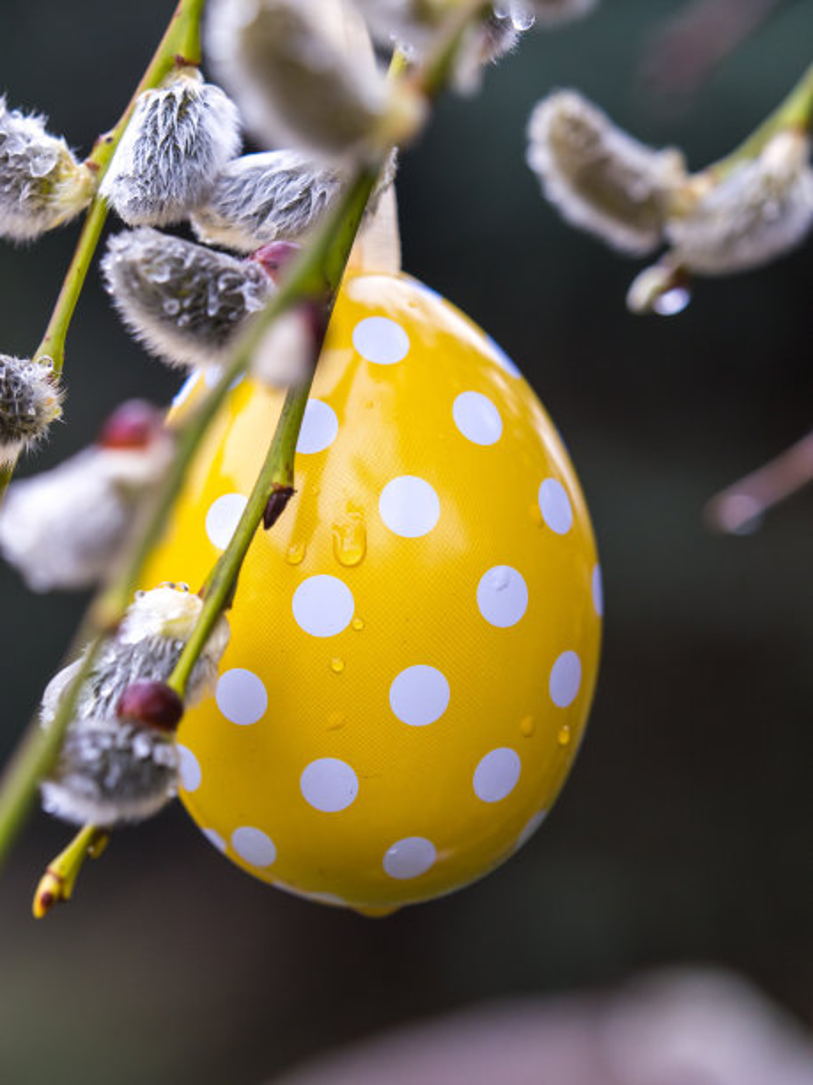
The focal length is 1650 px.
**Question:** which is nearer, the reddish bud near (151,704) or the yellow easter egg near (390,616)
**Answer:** the reddish bud

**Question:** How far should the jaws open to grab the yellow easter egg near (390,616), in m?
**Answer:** 0.047 meters

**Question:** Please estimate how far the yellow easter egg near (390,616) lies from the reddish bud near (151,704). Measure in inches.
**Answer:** 1.8 inches

